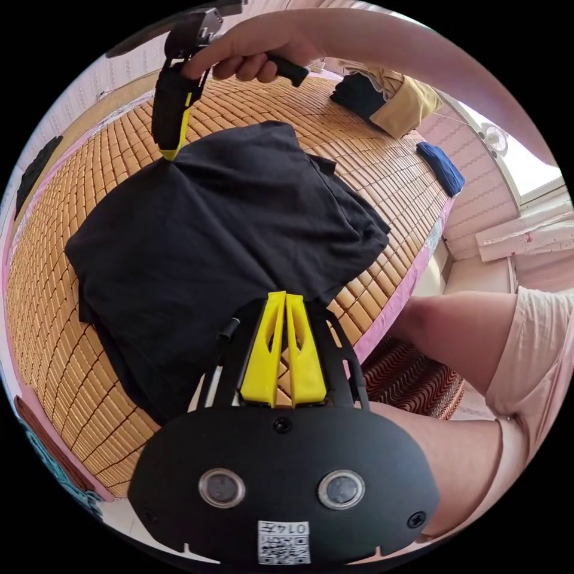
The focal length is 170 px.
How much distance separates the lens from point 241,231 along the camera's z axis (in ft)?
0.595

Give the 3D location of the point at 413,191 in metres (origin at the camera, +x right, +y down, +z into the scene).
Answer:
(0.324, -0.264, 0.319)

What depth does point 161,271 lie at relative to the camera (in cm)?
15.1

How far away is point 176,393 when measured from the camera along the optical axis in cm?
14.5

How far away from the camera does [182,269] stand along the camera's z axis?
6.32 inches

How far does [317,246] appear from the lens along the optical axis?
0.208 metres

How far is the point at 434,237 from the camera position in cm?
32.6

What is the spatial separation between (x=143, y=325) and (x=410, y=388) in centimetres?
52.0

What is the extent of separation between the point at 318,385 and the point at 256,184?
0.726 ft

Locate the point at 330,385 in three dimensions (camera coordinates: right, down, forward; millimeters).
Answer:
(18, 39, 63)

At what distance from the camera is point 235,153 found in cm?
17.9

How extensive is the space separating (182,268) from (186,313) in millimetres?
49

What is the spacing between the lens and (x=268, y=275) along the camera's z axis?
18.7cm

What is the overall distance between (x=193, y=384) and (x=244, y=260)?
15.0cm

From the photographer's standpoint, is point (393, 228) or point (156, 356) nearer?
point (156, 356)

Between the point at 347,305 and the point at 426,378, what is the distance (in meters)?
0.332

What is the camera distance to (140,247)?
13.9cm

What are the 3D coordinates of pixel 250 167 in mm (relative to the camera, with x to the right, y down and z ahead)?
(-51, -168, 185)

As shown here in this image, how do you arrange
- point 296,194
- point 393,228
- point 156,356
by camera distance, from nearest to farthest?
point 156,356
point 296,194
point 393,228

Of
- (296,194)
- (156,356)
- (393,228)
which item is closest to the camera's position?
(156,356)

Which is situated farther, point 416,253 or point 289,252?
point 416,253

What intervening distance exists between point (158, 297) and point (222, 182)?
0.504 ft
